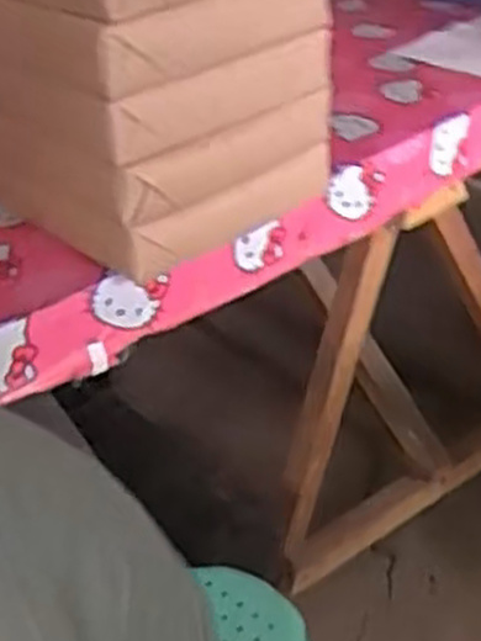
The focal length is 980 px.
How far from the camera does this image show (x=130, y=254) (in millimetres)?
956

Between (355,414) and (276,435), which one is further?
(276,435)

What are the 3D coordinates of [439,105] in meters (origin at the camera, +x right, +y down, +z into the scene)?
(0.265, -0.286, 1.302)

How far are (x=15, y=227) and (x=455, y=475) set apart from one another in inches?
34.58

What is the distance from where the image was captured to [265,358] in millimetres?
1902

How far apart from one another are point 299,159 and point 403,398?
2.367 ft

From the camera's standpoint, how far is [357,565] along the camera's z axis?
172.0cm

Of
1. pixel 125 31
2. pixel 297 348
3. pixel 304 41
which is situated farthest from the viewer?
pixel 297 348

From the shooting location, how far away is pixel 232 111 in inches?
36.89

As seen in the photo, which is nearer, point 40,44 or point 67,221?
point 40,44

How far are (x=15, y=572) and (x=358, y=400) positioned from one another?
153.3 cm

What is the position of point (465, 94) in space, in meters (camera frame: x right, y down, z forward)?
(0.300, -0.301, 1.305)

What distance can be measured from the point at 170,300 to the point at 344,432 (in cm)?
77.3

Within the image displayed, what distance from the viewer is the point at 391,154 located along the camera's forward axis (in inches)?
46.98

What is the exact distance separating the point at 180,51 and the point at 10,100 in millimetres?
203

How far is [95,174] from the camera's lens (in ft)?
2.98

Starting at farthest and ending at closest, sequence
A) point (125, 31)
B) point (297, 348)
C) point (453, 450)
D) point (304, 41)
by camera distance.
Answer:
point (297, 348) > point (453, 450) > point (304, 41) > point (125, 31)

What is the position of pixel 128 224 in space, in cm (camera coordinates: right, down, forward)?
(-10.4, -8.9, 91.8)

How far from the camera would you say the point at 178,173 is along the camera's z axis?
917 mm

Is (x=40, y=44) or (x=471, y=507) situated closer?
(x=40, y=44)

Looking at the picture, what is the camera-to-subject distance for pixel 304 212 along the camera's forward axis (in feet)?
3.64

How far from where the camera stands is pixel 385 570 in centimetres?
172.3

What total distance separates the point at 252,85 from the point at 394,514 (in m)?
0.81
